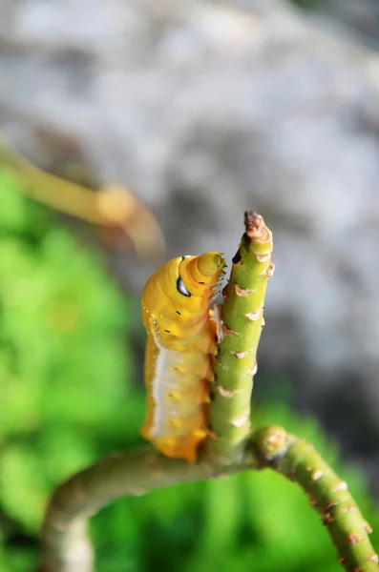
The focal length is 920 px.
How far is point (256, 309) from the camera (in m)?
0.201
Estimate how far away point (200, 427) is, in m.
0.246
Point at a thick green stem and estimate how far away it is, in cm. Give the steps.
Position in the image: (240, 341)
Endpoints: (222, 461), (257, 215)
Apparent size = sqrt((257 - 222)^2 + (461 - 215)^2) = 248 px
True size: about 5.7 cm
Depth = focal length * true size / apparent size = 920 * 5.7 / 248 = 21.1 cm
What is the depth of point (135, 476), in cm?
25.9
